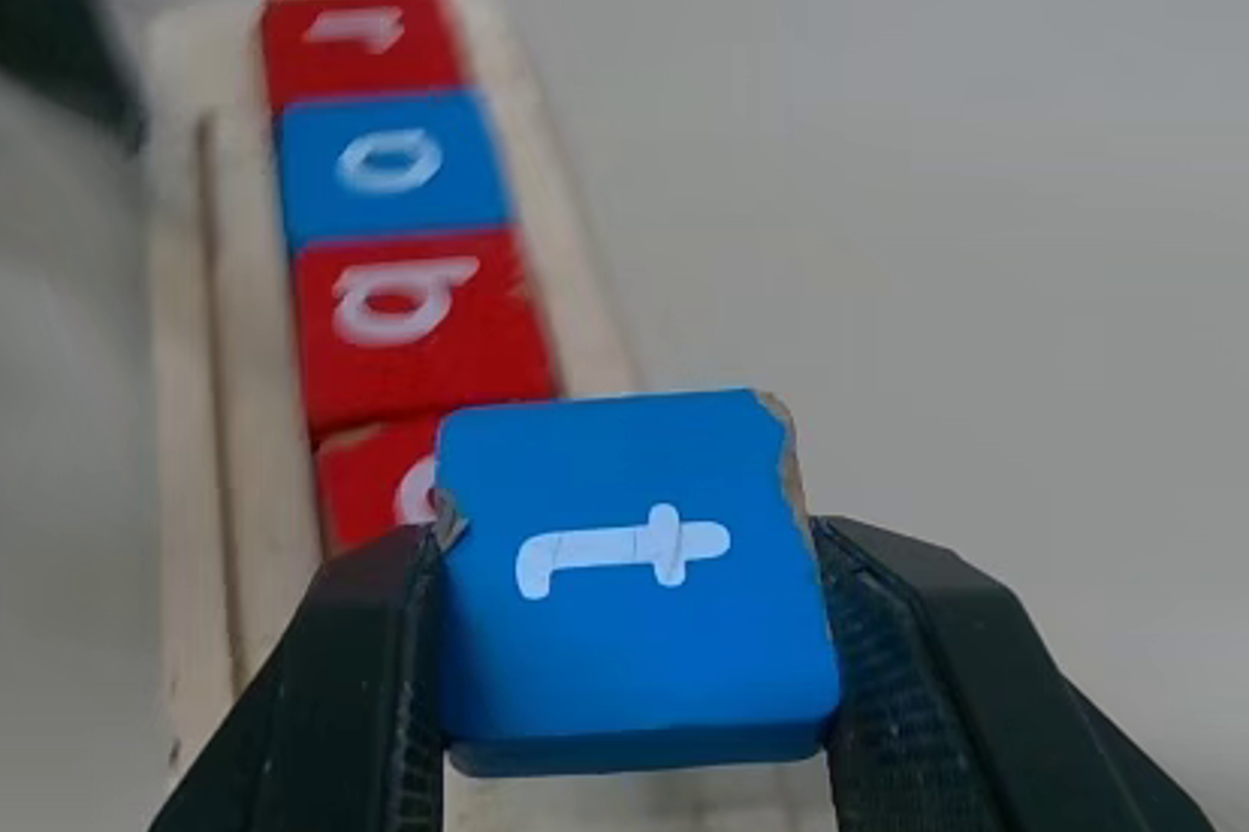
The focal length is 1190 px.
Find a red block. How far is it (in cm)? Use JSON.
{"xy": [414, 327], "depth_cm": 15.3}
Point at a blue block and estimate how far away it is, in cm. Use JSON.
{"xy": [635, 607], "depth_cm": 8.9}
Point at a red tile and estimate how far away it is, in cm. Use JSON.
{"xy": [375, 471], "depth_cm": 13.8}
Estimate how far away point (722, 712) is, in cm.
8.4
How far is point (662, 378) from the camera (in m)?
0.157
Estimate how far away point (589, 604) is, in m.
0.089
